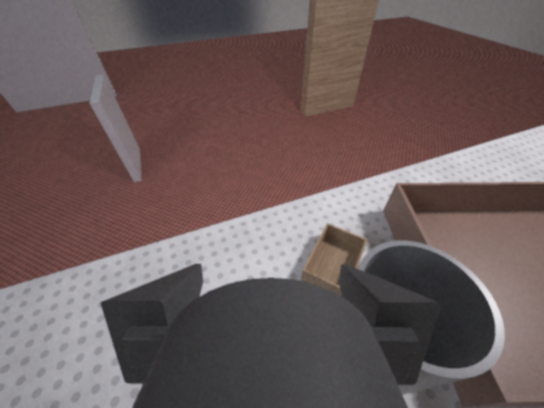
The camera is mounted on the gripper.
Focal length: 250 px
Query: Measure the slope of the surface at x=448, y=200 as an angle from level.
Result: ~90 deg
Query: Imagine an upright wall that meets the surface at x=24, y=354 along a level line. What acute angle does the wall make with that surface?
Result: ~90 deg
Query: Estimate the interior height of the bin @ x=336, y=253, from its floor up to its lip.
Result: ~2.3 centimeters
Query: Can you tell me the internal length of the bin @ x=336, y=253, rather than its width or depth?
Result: ~7.2 centimeters
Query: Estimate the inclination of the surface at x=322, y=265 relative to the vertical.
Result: ~90 deg
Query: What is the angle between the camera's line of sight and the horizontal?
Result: ~48 deg
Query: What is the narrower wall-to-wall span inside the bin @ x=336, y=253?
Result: ~4.8 centimeters
